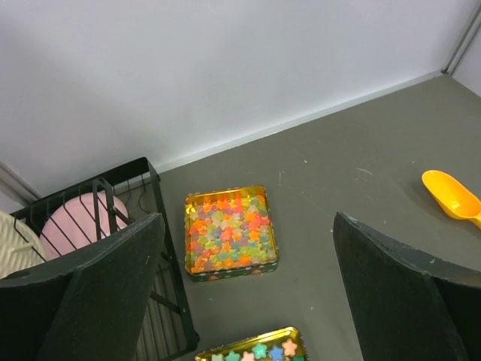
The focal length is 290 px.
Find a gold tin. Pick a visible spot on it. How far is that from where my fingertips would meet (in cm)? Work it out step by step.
Where the fingertips would meet: pixel (246, 218), depth ≈ 14.9 cm
Gold tin: pixel (196, 199), depth ≈ 63.7 cm
Forward = object depth - fingertip depth = 63.7 - 14.9 = 48.8 cm
Right of the fingertips ≈ -10.5 cm
Down from the fingertips ≈ 2.1 cm
Total distance = √(forward² + right² + down²) = √(48.8² + (-10.5)² + 2.1²) = 50.0 cm
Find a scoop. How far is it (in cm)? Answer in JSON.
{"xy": [456, 201], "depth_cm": 58.3}
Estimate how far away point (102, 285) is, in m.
0.089
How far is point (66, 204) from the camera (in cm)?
64.1
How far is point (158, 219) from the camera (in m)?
0.144
